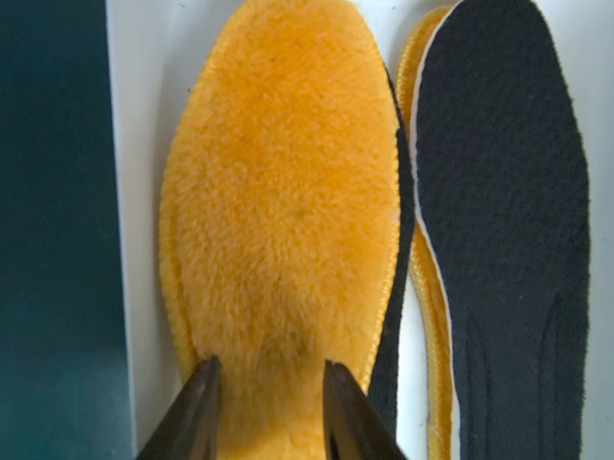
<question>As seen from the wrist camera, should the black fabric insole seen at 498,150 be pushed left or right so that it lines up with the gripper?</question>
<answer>Left</answer>
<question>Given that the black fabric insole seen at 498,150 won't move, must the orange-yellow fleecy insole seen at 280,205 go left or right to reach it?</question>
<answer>Right</answer>
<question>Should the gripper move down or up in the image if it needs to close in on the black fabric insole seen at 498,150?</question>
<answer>Up</answer>
